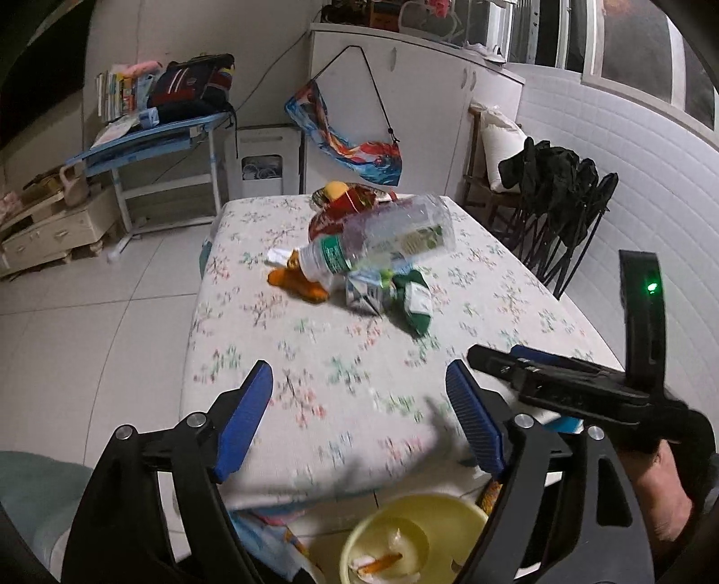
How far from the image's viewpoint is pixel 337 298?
0.316m

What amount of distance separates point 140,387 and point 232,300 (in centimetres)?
62.0

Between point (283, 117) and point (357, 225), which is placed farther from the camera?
point (283, 117)

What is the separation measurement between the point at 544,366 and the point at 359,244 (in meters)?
0.193

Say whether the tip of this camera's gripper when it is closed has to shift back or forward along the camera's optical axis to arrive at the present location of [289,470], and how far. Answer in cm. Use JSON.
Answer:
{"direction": "forward", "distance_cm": 3.6}

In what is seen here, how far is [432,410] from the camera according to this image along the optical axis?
0.711 feet

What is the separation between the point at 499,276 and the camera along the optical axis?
0.385 meters

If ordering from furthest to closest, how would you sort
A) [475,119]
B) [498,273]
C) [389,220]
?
[475,119] → [498,273] → [389,220]

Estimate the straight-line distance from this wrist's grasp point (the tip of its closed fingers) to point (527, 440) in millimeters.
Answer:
86

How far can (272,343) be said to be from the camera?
0.258 m

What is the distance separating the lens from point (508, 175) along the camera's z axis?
3.381ft

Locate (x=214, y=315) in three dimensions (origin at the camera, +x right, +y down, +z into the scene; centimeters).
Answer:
(-15.5, 2.6, 27.2)

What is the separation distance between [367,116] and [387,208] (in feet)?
3.627

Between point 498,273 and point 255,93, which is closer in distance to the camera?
point 498,273

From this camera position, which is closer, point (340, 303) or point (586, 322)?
point (340, 303)

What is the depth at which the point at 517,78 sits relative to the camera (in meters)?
1.024

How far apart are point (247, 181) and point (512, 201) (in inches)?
50.85

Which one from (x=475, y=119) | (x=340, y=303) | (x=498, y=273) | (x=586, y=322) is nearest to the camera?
(x=340, y=303)

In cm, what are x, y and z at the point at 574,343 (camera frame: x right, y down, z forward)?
(28.6, 6.8, 27.8)

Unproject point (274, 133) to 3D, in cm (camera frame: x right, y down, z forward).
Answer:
(-37.0, -70.6, 105.6)

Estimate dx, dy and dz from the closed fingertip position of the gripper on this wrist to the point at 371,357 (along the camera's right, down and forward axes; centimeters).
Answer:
(1.3, 2.8, 12.8)

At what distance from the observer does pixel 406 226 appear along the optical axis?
0.253m

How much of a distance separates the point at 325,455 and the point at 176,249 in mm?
1269

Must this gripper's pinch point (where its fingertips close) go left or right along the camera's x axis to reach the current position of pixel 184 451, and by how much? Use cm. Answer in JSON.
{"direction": "left", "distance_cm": 4.8}

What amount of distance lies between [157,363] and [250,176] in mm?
927

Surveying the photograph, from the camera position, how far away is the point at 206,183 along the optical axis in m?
1.249

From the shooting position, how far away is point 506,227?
1364 mm
